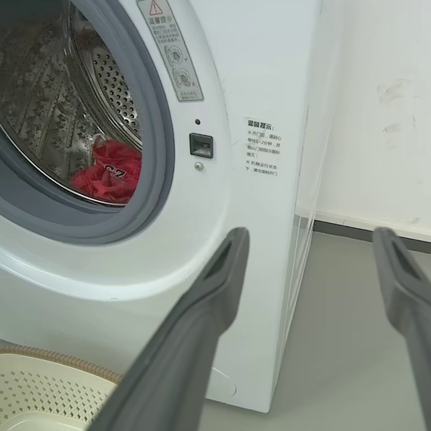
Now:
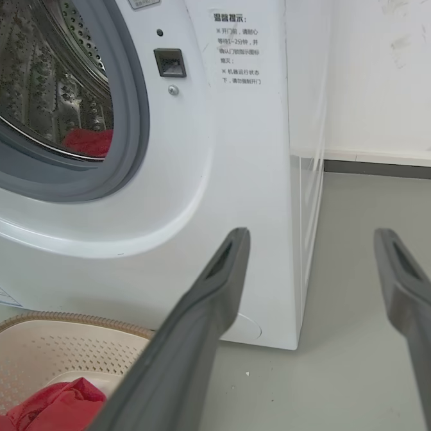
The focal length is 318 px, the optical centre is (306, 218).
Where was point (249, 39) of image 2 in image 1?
[274, 142]
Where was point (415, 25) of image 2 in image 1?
[408, 116]
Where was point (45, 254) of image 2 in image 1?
[35, 289]
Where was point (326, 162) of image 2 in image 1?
[316, 223]
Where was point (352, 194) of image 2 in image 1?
[337, 256]
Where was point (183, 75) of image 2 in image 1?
[210, 156]
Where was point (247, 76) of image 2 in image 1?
[266, 168]
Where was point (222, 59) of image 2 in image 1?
[248, 153]
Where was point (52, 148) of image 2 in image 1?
[64, 187]
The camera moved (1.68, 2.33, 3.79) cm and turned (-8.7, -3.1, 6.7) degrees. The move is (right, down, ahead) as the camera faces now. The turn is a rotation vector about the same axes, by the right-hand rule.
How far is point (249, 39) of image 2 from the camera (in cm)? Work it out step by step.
Match in image 1: (274, 142)
Lens distortion: small
With the camera's turn undone = (274, 142) rotated by (8.7, 3.1, -6.7) degrees = (278, 93)
Disparity in y = 93 - 39 = 54 px
Pixels from centre = 93 - 218 = -125 px
Depth = (focal length * move down - pixels from centre * move ahead) / disparity = (318 * 2.33 - (-125) * 3.79) / 54 = (740.94 - (-473.75)) / 54 = 1214.69 / 54 = 22.5 cm
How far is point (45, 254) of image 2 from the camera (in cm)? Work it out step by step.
Match in image 1: (35, 289)
Lens distortion: too large to triangulate
Depth by eye ~ 43.8 cm
